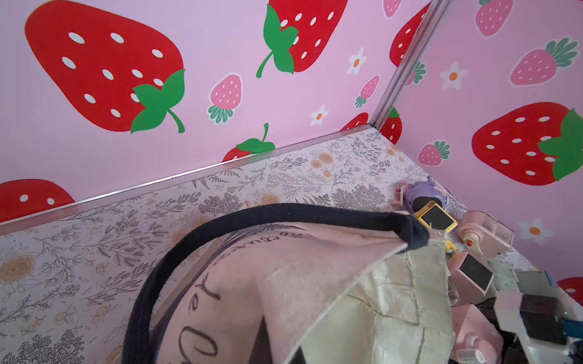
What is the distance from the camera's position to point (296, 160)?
1.928ft

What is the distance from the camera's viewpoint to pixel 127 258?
0.36 m

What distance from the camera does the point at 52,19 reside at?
0.850 feet

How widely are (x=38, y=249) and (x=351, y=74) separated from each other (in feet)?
2.25

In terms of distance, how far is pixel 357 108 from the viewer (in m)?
0.70

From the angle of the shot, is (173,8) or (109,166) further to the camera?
(109,166)

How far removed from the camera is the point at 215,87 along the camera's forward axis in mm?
421

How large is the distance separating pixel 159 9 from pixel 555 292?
2.363 feet

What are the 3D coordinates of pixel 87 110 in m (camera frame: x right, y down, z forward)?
(-0.300, -0.099, 0.332)

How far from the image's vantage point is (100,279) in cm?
32.9

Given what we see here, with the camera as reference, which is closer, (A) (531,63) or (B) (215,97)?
(B) (215,97)

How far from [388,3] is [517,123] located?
1.227 feet

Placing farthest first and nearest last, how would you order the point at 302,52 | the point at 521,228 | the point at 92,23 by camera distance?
the point at 521,228
the point at 302,52
the point at 92,23

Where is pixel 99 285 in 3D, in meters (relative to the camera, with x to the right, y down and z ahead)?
(-0.280, 0.141, 0.324)

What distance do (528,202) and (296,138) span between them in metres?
0.56

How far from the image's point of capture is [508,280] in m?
0.41

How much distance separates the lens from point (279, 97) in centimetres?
51.4
